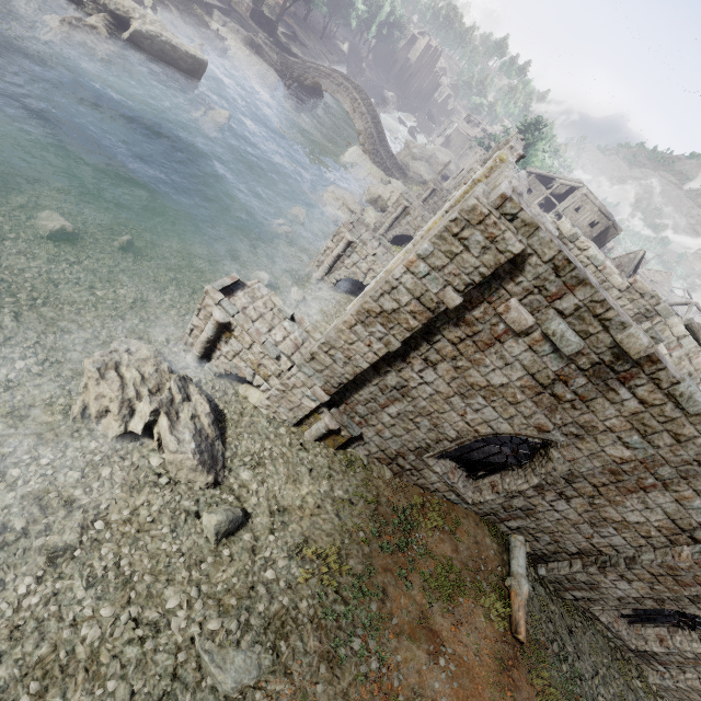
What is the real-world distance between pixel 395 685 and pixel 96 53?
30055mm

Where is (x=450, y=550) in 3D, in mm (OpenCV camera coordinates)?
(2716, 5418, 9500)

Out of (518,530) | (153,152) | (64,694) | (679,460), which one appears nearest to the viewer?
(64,694)

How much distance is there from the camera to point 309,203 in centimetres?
2577

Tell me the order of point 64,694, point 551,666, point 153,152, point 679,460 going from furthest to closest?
point 153,152 → point 551,666 → point 679,460 → point 64,694

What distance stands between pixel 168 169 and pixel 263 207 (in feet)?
17.8

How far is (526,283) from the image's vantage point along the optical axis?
6.78m

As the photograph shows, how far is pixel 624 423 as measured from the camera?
741 cm

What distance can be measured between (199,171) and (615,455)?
77.7ft

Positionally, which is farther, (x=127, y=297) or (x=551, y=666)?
(x=127, y=297)

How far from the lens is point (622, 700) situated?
9625 millimetres

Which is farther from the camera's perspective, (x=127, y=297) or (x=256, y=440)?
(x=127, y=297)

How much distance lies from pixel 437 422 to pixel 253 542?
5450mm

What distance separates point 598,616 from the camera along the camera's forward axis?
11.1m

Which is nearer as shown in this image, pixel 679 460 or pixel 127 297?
pixel 679 460

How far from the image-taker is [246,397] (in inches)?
456

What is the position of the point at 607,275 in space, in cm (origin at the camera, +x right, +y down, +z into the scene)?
(1061, -310, 1448)

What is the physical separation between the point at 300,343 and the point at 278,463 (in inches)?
147

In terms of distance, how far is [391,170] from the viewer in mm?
38562

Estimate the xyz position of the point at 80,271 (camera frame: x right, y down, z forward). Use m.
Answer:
(-9.30, -2.74, 12.08)

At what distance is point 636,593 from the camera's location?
9.45m

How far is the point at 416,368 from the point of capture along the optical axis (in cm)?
873

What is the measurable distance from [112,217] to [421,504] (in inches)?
642
